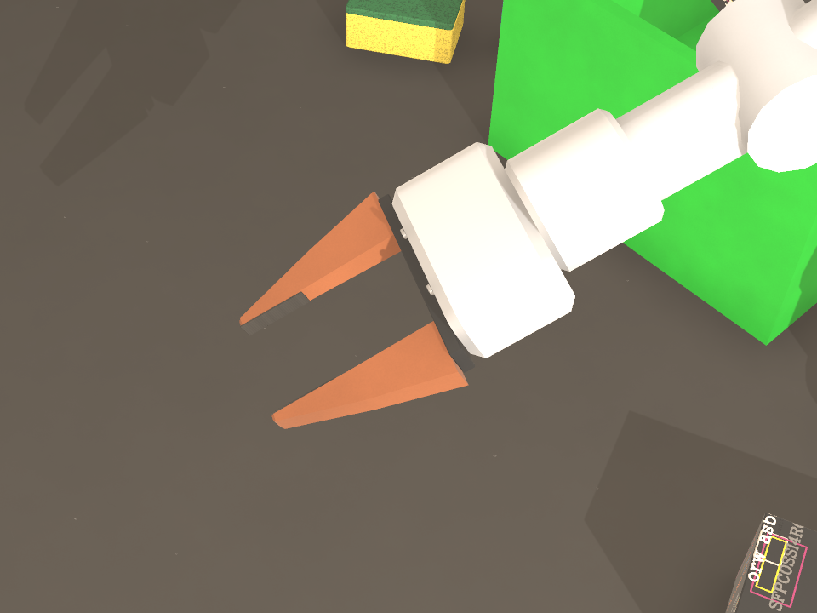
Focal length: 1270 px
[request] In three-dimensional space, how far apart are the point at (557,264) and the point at (557,10)? Report lengths in m. A rough figure will do. Format: JSON
[reply] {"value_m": 0.35}
[request] Say how much deeper the point at (680,274) sits than the point at (414,216). Report lengths in m. A rough figure will do. Format: JSON
[reply] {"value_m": 0.31}
[request] The point at (2,564) and the point at (314,249): which of them is farther from the lens? Format: JSON
[reply] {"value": "point at (2,564)"}
[request] Of the point at (557,264) and the point at (802,591), which sits deeper in the scene? Format: JSON
[reply] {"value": "point at (802,591)"}
[request] Not the pixel distance, the real one: how far is the point at (2,564) from the point at (802,591)? Report lengths in m. A rough figure will do. Format: JSON
[reply] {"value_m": 0.43}
[request] Straight-line distance, the point at (414,216) to the point at (314,249)? Report lengths in m. A rough figure will do. Format: JSON
[reply] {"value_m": 0.06}
[request] Quick one: depth of the point at (557,10)? Report lengths in m. A rough figure will do. Format: JSON
[reply] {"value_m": 0.83}
